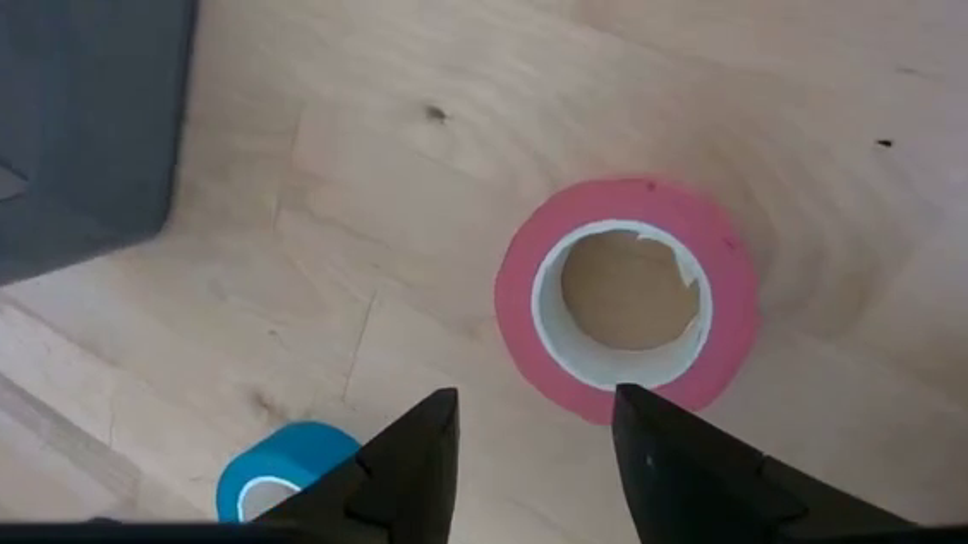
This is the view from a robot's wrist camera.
**Question:** Which side of the pinkish red tape roll at [627, 296], right or left, should a spoon go if it must sit between the pinkish red tape roll at [627, 296] and the blue tape roll at [280, 471] in the picture?
**Answer:** Left

**Question:** In a mirror-image copy of this picture, where would the pinkish red tape roll at [627, 296] be relative to the blue tape roll at [280, 471]: right or left?
**Answer:** Left

